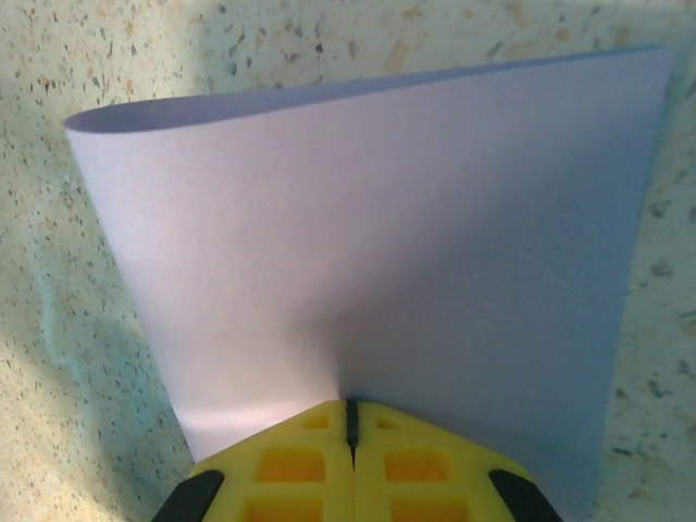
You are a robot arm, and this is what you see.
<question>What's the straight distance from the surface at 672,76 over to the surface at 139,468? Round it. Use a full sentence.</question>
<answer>As the crow flies, the surface at 672,76 to the surface at 139,468 is 18cm.</answer>
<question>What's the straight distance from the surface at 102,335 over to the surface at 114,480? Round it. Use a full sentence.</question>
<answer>As the crow flies, the surface at 102,335 to the surface at 114,480 is 7cm.</answer>
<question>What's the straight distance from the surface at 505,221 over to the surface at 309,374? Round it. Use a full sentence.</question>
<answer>As the crow flies, the surface at 505,221 to the surface at 309,374 is 5cm.</answer>
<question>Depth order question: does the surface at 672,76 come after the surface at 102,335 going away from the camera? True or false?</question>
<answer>False.</answer>
